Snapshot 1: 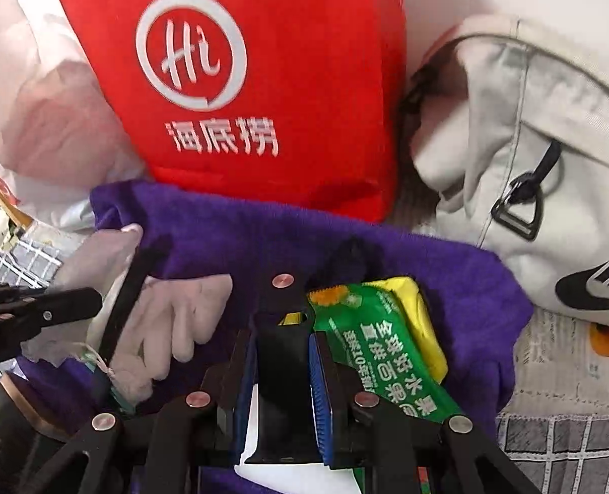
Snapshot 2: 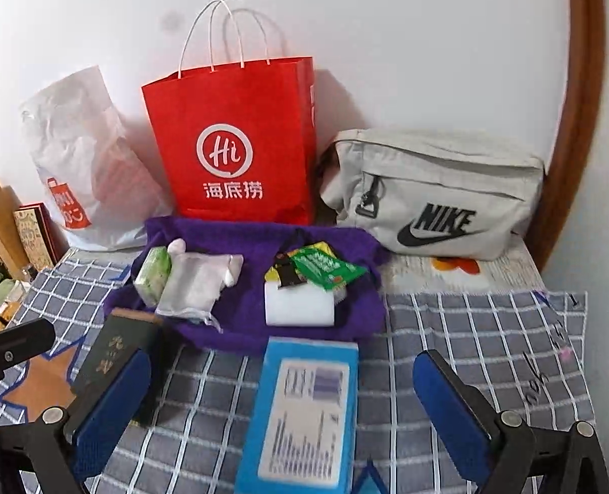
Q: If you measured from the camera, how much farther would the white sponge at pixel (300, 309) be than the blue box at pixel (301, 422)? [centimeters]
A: 12.1
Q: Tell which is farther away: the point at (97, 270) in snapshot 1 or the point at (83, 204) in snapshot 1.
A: point at (83, 204) in snapshot 1
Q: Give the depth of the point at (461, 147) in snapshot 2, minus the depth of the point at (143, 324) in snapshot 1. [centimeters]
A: 22.2
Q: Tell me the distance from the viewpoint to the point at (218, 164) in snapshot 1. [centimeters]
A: 22.6
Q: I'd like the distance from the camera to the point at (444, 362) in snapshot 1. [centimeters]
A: 14.9
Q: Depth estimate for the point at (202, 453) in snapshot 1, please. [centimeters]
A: 5.9
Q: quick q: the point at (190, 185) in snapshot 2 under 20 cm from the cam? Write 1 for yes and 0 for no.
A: 0
